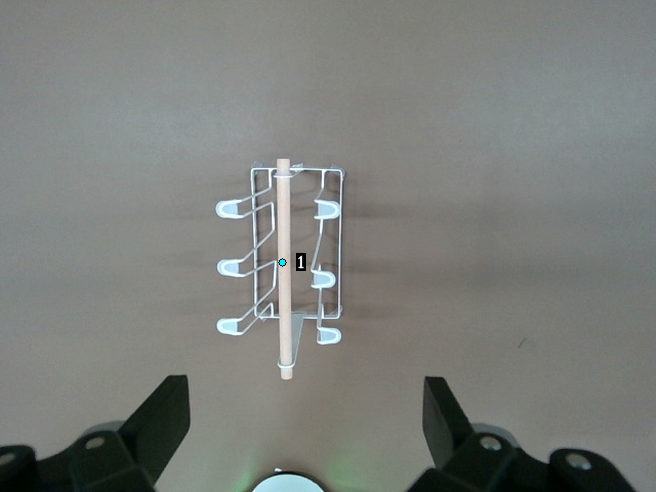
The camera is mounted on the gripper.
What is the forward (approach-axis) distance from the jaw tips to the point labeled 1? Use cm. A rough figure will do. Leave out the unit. 27
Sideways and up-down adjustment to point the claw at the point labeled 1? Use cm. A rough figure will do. left by 4, up by 3
